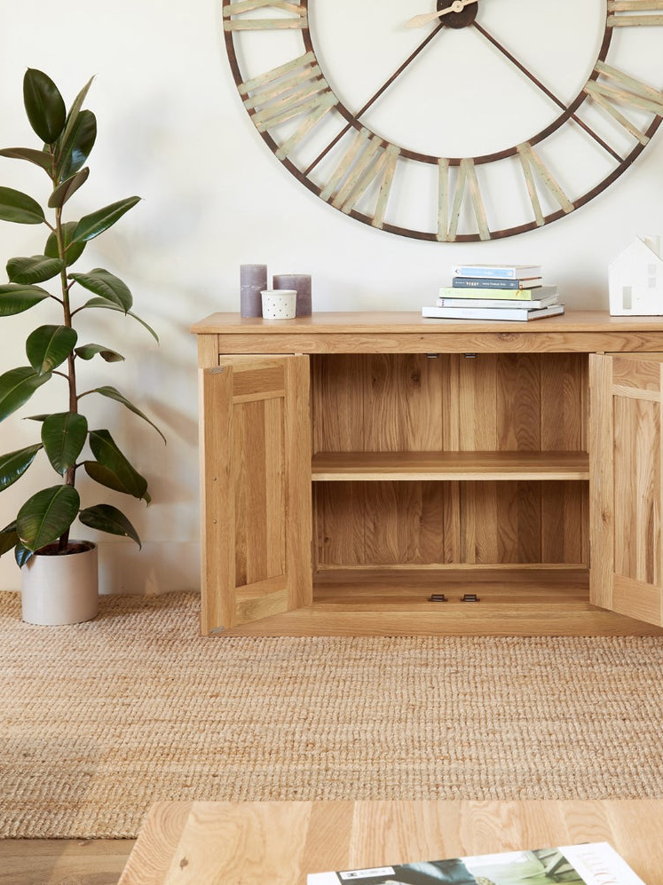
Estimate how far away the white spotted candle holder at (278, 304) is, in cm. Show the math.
Endpoints: (261, 304), (296, 304)
Physical size ≈ 9.1 cm
Apparent size = 296 - 261 = 35 px
Focal length ≈ 1180 px
Distance from the camera = focal length · physical size / apparent size = 1180 · 9.1 / 35 = 306.8 cm
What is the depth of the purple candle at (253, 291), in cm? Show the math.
Endpoints: (253, 264), (253, 318)
Physical size ≈ 14.2 cm
Apparent size = 318 - 264 = 54 px
Distance from the camera = focal length · physical size / apparent size = 1180 · 14.2 / 54 = 310.3 cm
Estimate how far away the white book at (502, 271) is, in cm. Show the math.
Endpoints: (453, 273), (541, 272)
Physical size ≈ 22.4 cm
Apparent size = √((541 - 453)² + (273 - 272)²) = 88 px
Distance from the camera = focal length · physical size / apparent size = 1180 · 22.4 / 88 = 300.4 cm
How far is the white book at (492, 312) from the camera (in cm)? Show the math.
Endpoints: (421, 315), (564, 312)
Physical size ≈ 36.3 cm
Apparent size = √((564 - 421)² + (315 - 312)²) = 143 px
Distance from the camera = focal length · physical size / apparent size = 1180 · 36.3 / 143 = 299.5 cm
